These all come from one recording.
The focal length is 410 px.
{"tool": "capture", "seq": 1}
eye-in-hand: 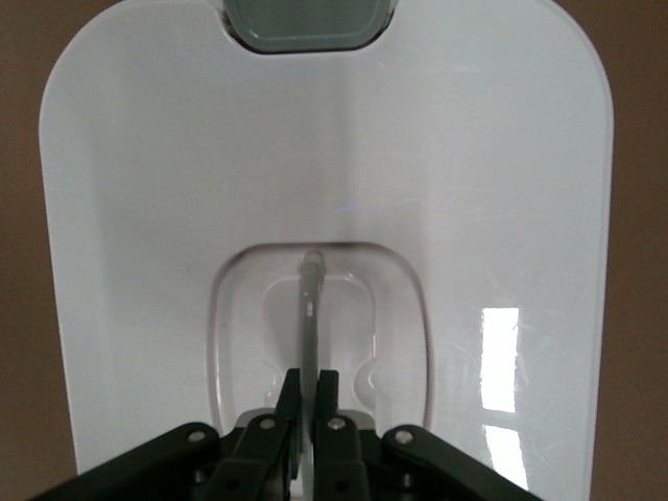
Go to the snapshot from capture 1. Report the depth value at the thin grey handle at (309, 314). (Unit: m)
0.17 metres
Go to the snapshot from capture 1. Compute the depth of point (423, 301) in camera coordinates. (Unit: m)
0.17 metres
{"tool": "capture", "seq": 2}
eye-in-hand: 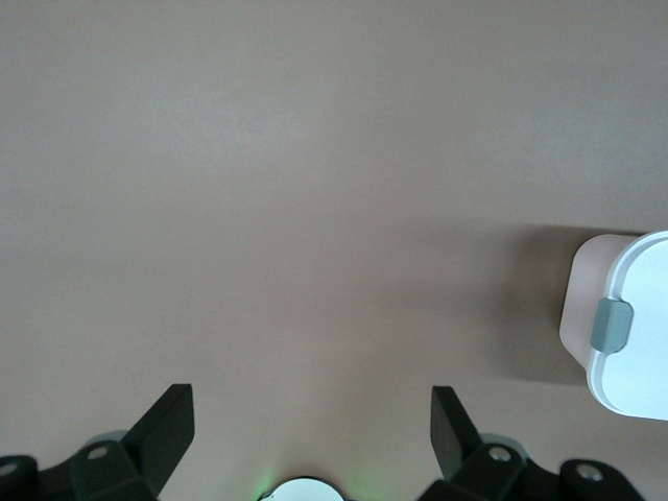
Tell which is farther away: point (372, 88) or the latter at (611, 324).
point (372, 88)
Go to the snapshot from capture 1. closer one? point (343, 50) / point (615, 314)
point (343, 50)
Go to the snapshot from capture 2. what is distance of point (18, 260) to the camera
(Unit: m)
0.65 metres
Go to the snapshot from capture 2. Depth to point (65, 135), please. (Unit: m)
0.61 metres
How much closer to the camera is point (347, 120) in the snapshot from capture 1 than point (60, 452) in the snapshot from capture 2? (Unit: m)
0.57 metres
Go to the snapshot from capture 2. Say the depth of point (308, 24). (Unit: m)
0.57 metres
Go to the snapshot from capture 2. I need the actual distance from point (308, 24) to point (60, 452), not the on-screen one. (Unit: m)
0.84 metres
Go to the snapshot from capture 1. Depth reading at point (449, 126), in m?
0.16 metres
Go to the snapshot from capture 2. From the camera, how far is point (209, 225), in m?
0.63 metres
